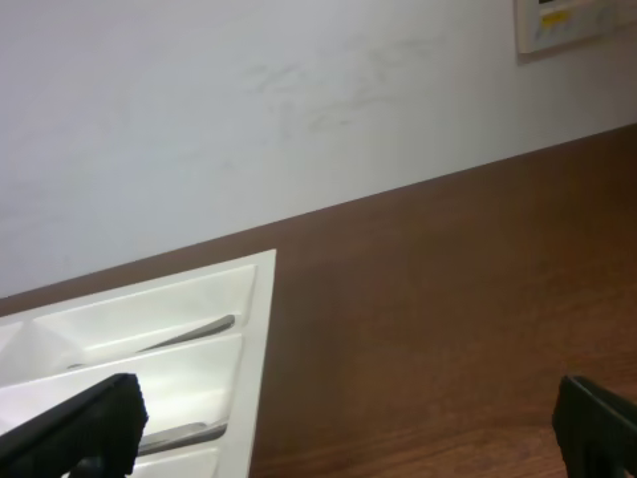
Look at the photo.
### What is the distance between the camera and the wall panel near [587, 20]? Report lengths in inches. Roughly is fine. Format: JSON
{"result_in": 21}

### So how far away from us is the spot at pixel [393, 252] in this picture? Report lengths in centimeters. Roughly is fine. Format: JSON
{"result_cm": 47}

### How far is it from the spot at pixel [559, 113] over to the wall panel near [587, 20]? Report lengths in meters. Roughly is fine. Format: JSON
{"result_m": 0.12}

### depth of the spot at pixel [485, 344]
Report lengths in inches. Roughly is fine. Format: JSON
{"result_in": 13}

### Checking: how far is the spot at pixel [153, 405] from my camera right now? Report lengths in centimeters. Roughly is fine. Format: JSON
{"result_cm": 36}

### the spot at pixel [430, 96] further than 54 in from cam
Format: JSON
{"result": false}

